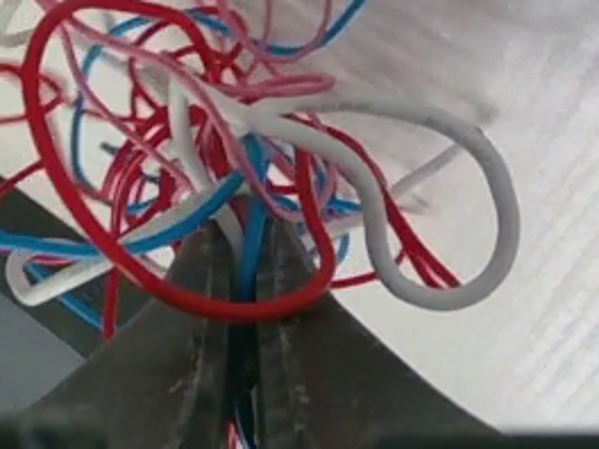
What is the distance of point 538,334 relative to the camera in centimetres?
24.0

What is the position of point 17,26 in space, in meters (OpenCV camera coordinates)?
(-0.084, -0.059, 0.279)

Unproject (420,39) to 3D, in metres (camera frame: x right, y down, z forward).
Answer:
(0.023, -0.037, 0.189)

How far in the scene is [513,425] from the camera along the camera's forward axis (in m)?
0.28

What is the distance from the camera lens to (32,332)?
52.2cm

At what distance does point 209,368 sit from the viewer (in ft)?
0.30

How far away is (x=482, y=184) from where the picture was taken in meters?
0.21

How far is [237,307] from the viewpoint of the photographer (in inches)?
4.02

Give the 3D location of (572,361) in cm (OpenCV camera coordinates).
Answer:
(6.4, 3.2, 24.0)

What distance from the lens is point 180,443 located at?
0.07m

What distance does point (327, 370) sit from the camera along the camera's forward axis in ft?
0.29

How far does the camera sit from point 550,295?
225 millimetres
